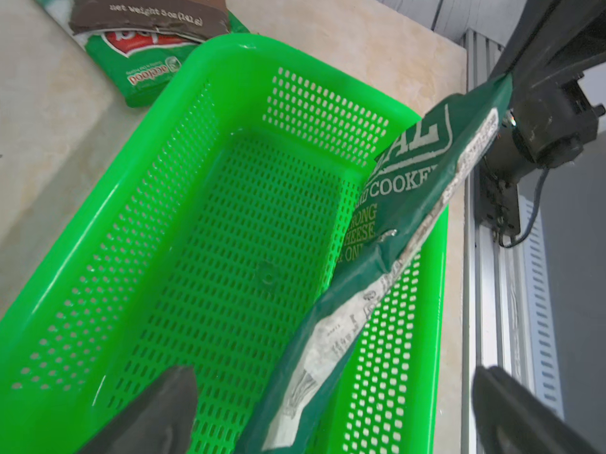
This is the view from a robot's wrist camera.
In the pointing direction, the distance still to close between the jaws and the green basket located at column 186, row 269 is 17 cm.
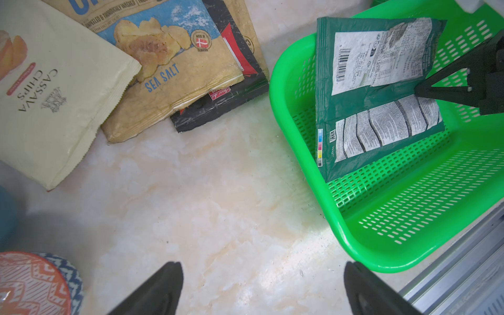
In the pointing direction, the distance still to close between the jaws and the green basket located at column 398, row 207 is 14 cm.
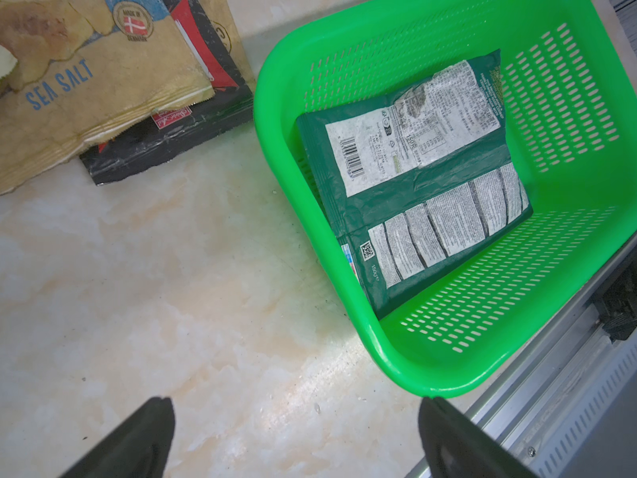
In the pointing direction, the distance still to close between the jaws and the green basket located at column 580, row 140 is 25 cm.
